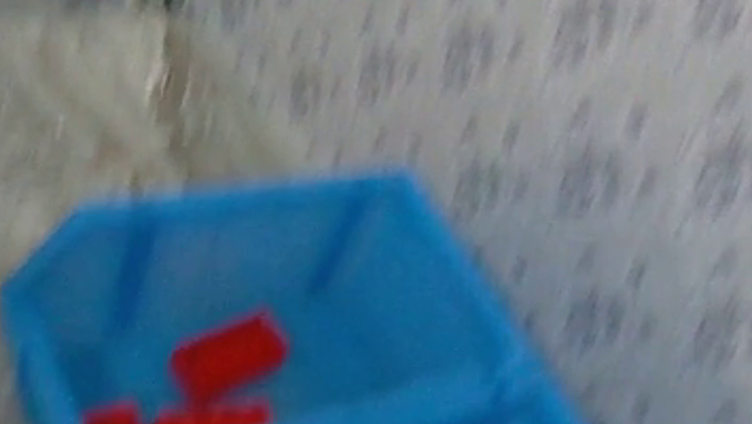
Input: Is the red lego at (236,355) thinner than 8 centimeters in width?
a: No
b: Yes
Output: b: Yes
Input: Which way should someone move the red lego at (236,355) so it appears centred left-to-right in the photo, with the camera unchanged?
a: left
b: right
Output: b: right
